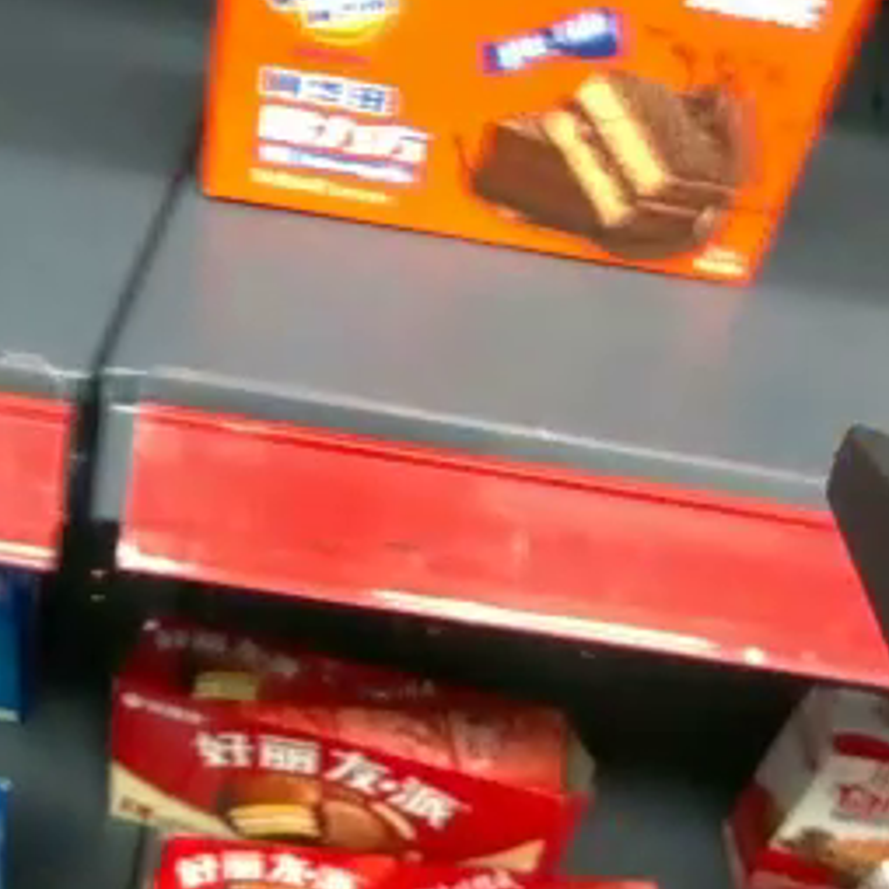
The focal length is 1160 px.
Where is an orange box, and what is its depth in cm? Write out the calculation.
Position in the image: (533, 50)
Endpoints: (220, 4), (827, 107)
Size in the image = sqrt((827 - 220)^2 + (107 - 4)^2) = 616 px
Actual size ≈ 18.0 cm
Depth = focal length * actual size / size in the image = 1160 * 18.0 / 616 = 33.9 cm
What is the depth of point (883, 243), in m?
0.426
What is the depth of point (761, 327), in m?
0.358
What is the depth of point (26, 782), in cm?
65.7
